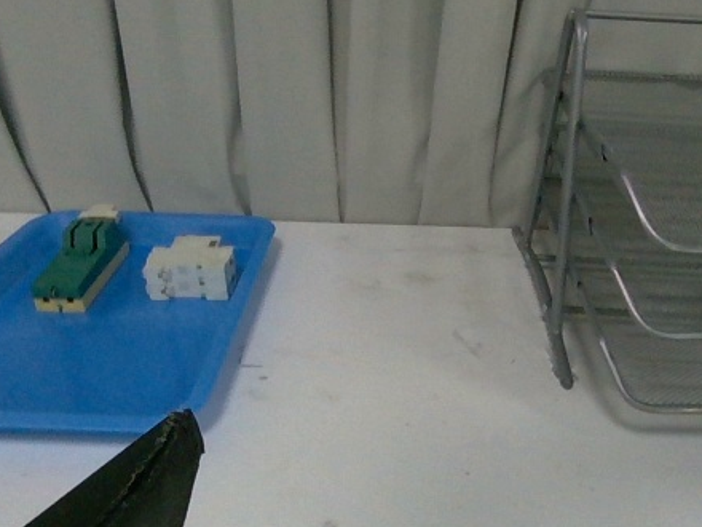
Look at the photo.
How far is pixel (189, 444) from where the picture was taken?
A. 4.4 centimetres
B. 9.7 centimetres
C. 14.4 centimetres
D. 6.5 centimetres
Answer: B
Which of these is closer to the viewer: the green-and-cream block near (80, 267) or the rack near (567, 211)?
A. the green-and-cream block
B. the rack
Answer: B
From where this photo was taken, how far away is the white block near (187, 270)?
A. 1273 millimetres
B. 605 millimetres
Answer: B
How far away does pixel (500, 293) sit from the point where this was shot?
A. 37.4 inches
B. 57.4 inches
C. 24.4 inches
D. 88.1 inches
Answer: C
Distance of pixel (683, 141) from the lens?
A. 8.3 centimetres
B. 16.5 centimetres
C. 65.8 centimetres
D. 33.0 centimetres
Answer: C
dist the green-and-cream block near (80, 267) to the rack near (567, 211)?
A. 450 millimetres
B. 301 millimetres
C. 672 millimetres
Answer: A
